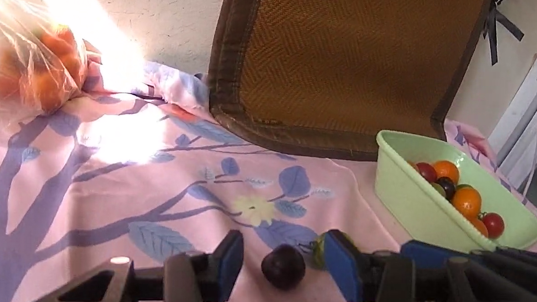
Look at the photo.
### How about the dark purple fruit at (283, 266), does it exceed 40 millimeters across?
no

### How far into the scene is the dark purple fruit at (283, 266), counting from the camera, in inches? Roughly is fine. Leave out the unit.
7

